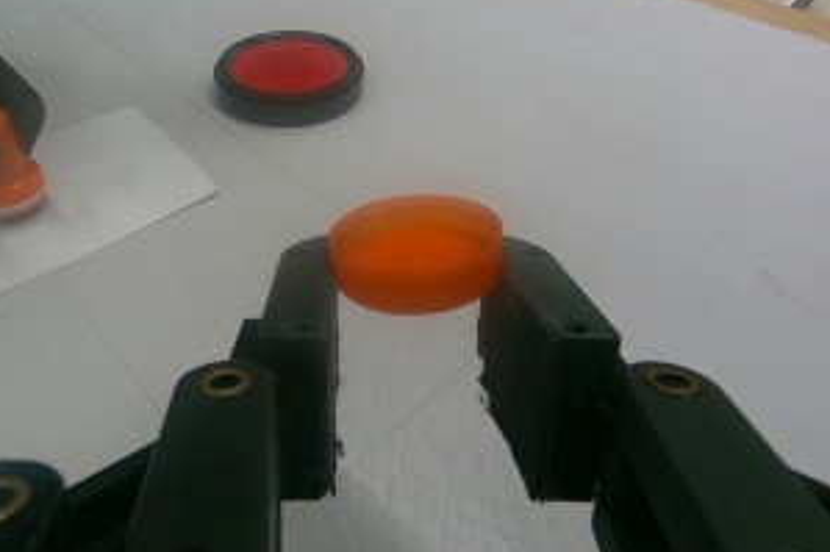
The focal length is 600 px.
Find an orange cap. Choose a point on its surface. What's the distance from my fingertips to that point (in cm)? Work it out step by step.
Where the fingertips would meet: at (404, 298), depth ≈ 11.2 cm
Orange cap: at (9, 195), depth ≈ 20.5 cm
Ahead = object depth - fingertip depth = 20.5 - 11.2 = 9.3 cm
Right of the fingertips ≈ -12.7 cm
Down from the fingertips ≈ -2.8 cm
Distance = √(ahead² + right² + down²) = √(9.3² + (-12.7)² + (-2.8)²) = 16.0 cm
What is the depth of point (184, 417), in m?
0.064
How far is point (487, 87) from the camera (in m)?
0.290
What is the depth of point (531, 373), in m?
0.079
